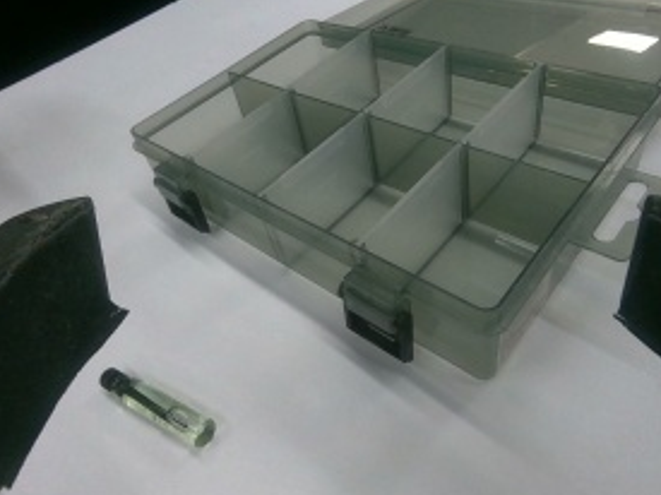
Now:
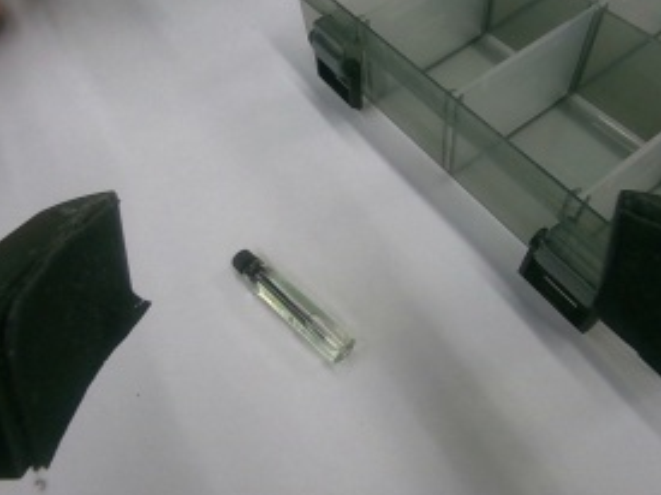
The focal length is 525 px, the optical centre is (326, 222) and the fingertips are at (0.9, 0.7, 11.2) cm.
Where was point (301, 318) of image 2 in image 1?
[164, 414]
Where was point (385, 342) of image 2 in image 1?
[244, 418]
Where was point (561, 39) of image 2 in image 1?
[342, 141]
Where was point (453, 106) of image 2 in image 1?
[262, 206]
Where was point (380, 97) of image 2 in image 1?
[226, 219]
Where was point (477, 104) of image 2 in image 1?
[283, 200]
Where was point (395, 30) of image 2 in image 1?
[218, 161]
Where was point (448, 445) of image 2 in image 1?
out of view
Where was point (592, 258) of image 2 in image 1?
[385, 293]
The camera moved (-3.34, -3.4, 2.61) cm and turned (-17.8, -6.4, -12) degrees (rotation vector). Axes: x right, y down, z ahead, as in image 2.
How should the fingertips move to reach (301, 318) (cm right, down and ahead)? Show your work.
Match in image 1: (164, 414)
Lens distortion: small
Corrected for the turn = (164, 414) rotated by (17.8, 6.4, 12) degrees = (216, 213)
Shift in y = 213 - 318 = -105 px
Pixels from centre = 213 - 222 = -9 px
Depth = (focal length * move down - pixels from centre * move ahead) / shift = (525 * (-3.4) - (-9) * 2.61) / (-105) = (-1785 - (-23.49)) / (-105) = -1761.51 / (-105) = 16.8 cm
Right of the camera = (x - centre x) * depth / focal length = (301 - 326) * 16.8 / 525 = -0.8 cm
Down from the camera = (y - centre y) * depth / focal length = (318 - 222) * 16.8 / 525 = 3.1 cm
Offset = (right, down, depth) - fingertips = (-0.8, 3.1, 16.8) - (0.9, 0.7, 11.2) = (-1.7, 2.4, 5.6) cm
Would closing now pinch that exact spot? no
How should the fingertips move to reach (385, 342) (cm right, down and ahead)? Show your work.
Match in image 1: (244, 418)
Lens distortion: small
Corrected for the turn = (244, 418) rotated by (17.8, 6.4, 12) degrees = (287, 233)
Shift in y = 233 - 342 = -109 px
Pixels from centre = 233 - 222 = 11 px
Depth = (focal length * move down - pixels from centre * move ahead) / shift = (525 * (-3.4) - 11 * 2.61) / (-109) = (-1785 - 28.71) / (-109) = -1813.71 / (-109) = 16.6 cm
Right of the camera = (x - centre x) * depth / focal length = (385 - 326) * 16.6 / 525 = 1.9 cm
Down from the camera = (y - centre y) * depth / focal length = (342 - 222) * 16.6 / 525 = 3.8 cm
Offset = (right, down, depth) - fingertips = (1.9, 3.8, 16.6) - (0.9, 0.7, 11.2) = (1.0, 3.1, 5.4) cm
Would closing now pinch that exact spot? no
